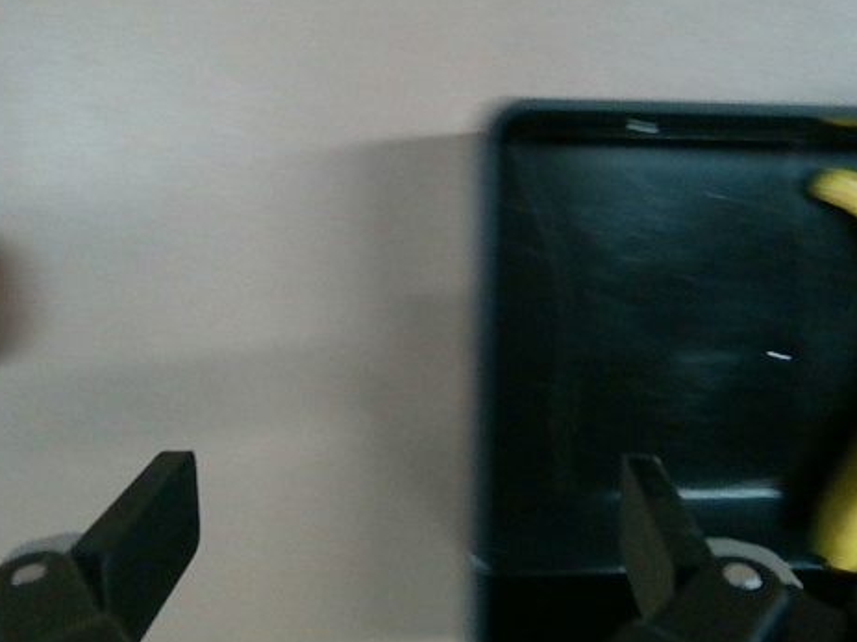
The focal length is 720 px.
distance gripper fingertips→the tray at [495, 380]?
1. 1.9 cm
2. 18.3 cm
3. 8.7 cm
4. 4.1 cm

2

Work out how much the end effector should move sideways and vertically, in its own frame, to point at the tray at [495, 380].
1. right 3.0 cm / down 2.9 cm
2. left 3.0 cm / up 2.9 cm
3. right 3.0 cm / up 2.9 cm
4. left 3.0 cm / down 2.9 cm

1

